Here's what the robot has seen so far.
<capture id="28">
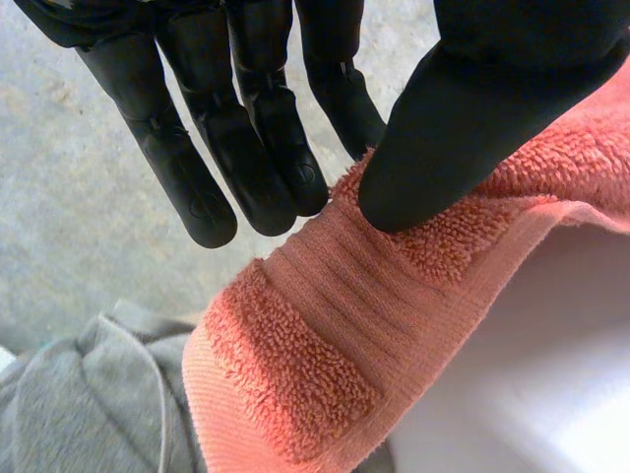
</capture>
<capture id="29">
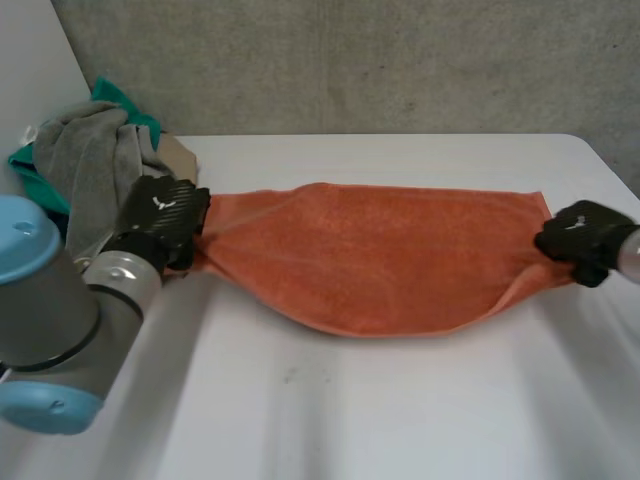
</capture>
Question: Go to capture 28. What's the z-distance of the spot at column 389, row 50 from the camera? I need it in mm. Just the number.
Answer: 709

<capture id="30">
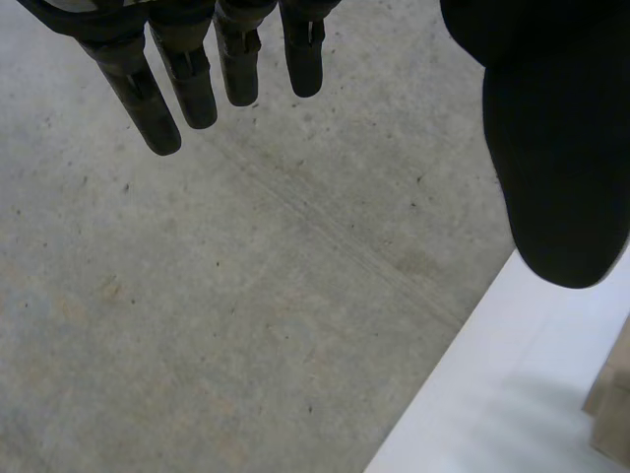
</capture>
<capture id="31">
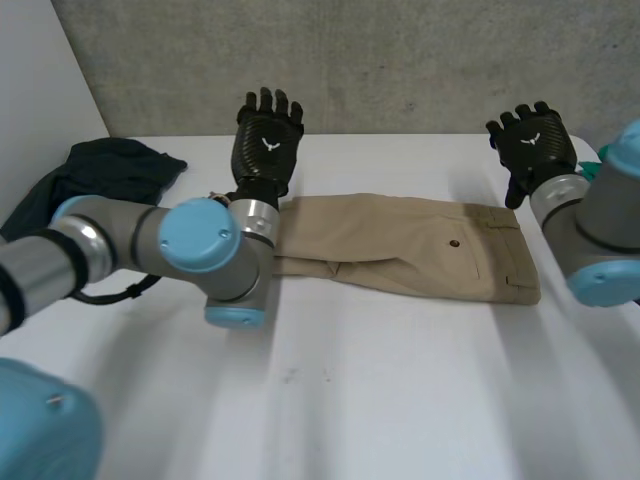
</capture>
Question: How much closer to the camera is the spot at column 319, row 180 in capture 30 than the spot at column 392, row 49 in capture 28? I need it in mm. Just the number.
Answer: 154

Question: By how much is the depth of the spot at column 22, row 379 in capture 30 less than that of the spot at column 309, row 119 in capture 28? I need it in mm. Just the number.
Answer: 185

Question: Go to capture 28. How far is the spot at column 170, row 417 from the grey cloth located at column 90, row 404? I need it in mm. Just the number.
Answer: 70

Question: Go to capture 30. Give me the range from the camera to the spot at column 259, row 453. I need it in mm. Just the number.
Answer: 493

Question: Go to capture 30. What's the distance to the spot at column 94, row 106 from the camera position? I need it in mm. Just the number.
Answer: 562

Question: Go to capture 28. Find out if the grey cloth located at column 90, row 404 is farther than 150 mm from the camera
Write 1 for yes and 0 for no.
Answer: 1

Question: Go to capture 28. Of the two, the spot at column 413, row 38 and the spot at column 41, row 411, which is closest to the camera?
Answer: spot at column 41, row 411

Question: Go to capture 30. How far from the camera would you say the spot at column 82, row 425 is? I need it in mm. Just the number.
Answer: 490

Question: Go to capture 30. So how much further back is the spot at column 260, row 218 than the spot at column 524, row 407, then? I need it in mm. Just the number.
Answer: 246

